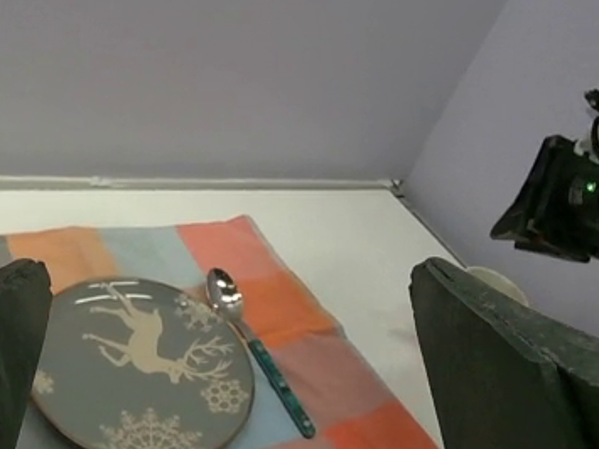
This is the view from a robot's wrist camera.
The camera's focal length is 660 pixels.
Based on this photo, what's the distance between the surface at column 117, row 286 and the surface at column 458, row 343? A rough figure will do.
The straight-line distance between the surface at column 117, row 286 and the surface at column 458, row 343 is 59 cm.
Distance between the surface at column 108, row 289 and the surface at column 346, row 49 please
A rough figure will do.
The distance of the surface at column 108, row 289 from the surface at column 346, row 49 is about 47 cm.
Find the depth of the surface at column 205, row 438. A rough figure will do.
Relative to the camera, the surface at column 205, row 438 sits at a depth of 57 cm.
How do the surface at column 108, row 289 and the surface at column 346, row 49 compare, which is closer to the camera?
In the comparison between the surface at column 108, row 289 and the surface at column 346, row 49, the closer to the camera is the surface at column 108, row 289.
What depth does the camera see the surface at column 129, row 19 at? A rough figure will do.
From where the picture was taken, the surface at column 129, row 19 is about 72 cm away.
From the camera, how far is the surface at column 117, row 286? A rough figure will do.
The depth at the surface at column 117, row 286 is 67 cm.
